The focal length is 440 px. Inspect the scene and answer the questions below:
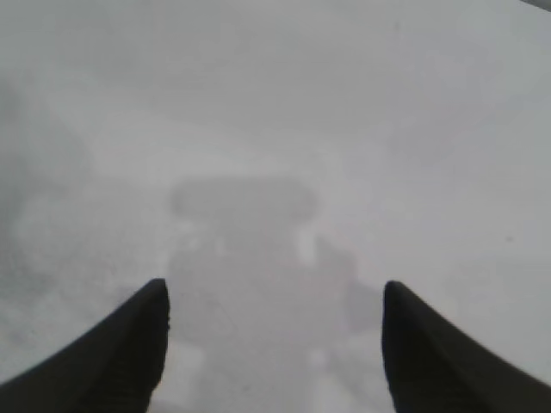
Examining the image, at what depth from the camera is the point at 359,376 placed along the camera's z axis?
25.7 centimetres

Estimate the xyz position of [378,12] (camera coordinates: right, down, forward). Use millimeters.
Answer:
(64, -118, 285)

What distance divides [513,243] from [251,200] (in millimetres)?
163

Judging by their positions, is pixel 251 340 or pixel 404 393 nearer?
pixel 404 393

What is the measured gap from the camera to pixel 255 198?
26.4 centimetres

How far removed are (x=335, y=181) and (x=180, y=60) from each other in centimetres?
12.0

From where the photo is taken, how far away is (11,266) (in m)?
0.248

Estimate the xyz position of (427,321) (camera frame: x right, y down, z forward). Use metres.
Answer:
(0.033, 0.027, 0.097)

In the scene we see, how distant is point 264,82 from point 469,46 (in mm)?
135

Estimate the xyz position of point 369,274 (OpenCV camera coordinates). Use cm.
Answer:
(5.5, 4.7, 26.4)

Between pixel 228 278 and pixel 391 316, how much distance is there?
15.7 centimetres

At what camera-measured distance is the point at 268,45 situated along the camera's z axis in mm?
275

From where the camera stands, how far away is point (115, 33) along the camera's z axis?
268mm

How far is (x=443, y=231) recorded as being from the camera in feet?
0.890

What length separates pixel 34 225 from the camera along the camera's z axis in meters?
0.252

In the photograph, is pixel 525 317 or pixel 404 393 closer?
pixel 404 393

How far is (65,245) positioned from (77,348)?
0.613 feet

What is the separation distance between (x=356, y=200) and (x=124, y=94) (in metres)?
0.153

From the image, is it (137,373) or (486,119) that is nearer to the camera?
(137,373)

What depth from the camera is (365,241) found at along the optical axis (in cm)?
26.6

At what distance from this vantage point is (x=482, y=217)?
0.900 feet
